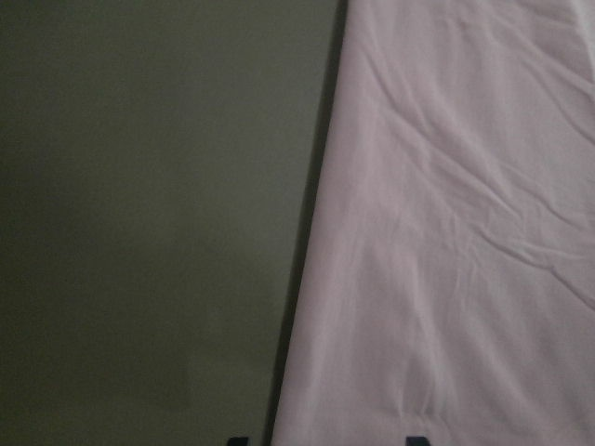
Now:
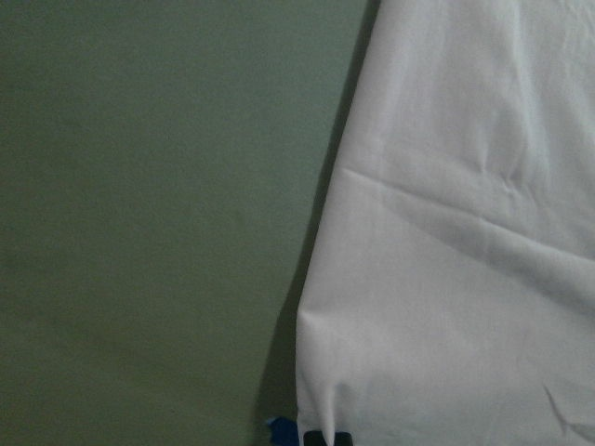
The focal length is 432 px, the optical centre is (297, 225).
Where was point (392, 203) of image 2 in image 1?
out of view
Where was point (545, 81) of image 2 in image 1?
[444, 327]
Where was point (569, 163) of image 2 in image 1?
[473, 393]
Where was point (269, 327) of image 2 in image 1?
out of view
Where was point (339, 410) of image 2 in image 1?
out of view
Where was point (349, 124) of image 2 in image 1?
[281, 418]
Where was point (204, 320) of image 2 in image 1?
out of view
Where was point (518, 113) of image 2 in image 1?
[425, 363]
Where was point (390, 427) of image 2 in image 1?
out of view
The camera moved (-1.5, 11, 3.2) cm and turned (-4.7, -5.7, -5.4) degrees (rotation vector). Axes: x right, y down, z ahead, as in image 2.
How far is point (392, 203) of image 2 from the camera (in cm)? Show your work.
In image 1: out of view, so can't triangulate
Estimated depth ≈ 17.4 cm
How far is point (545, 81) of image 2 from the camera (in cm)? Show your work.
In image 1: (444, 327)
Lens distortion: small
Corrected for the turn = (444, 327) rotated by (4.7, 5.7, 5.4) degrees = (482, 309)
Shift in y = 309 − 81 = 228 px
Pixels from centre = 309 − 225 = 84 px
Depth = (focal length × move down − pixels from centre × move ahead) ÷ shift = (432 × 11 − 84 × 3.2) ÷ 228 = (4752 − 268.8) ÷ 228 = 4483.2 ÷ 228 = 19.7 cm
